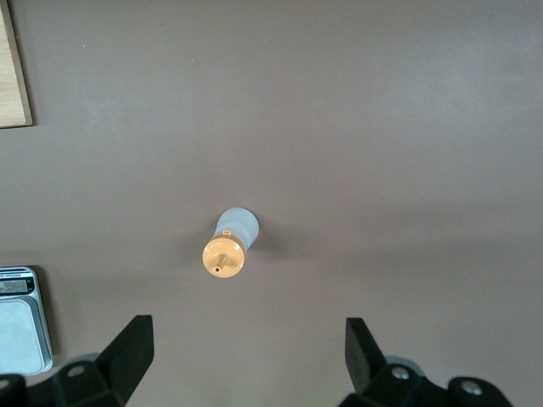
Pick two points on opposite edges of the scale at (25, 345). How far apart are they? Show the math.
Actual size ≈ 19.6 cm
Edges: (26, 267), (26, 375)
Apparent size = 375 - 267 = 108 px
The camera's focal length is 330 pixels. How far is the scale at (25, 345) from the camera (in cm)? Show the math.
Distance = focal length * actual size / apparent size = 330 * 19.6 / 108 = 59.9 cm
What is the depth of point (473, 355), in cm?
60.2
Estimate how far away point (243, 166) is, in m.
0.55
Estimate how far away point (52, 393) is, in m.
0.10
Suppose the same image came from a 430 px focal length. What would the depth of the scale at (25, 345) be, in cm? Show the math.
Distance = focal length * actual size / apparent size = 430 * 19.6 / 108 = 78.0 cm
